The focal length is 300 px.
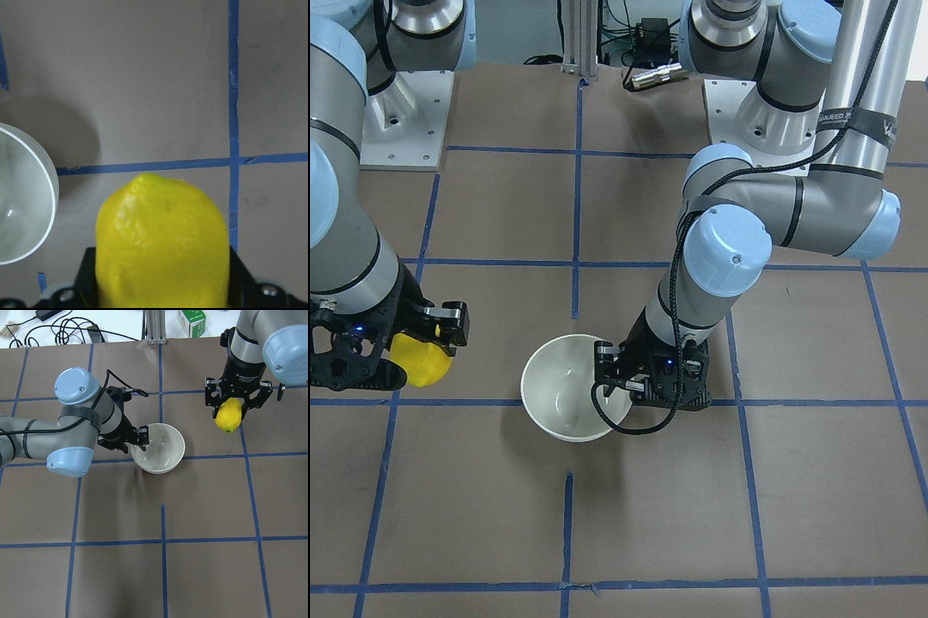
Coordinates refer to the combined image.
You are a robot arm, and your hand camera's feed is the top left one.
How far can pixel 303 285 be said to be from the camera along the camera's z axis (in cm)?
38.3

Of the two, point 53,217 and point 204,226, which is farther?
point 53,217

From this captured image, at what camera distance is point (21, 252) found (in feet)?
0.981

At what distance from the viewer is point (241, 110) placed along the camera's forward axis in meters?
0.323

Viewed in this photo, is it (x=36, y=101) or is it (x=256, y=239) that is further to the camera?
(x=256, y=239)

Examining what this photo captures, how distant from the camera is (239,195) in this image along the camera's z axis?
1.147 ft

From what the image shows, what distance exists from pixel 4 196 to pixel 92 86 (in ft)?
0.572

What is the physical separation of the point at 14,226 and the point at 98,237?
24.6cm

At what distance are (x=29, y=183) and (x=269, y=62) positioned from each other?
296mm

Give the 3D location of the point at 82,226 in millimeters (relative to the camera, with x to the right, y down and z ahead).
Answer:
(-88, 89, 364)

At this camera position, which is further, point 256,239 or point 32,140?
point 256,239

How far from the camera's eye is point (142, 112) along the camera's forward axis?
32.4 centimetres

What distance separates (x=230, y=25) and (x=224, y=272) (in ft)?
0.813

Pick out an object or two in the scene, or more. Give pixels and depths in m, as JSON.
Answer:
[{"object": "lemon", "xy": [164, 243], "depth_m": 0.135}]

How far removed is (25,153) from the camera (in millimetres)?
336

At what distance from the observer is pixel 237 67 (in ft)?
1.019

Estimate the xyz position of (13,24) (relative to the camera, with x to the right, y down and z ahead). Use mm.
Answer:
(-146, -135, 300)

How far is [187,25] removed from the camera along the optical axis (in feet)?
0.984
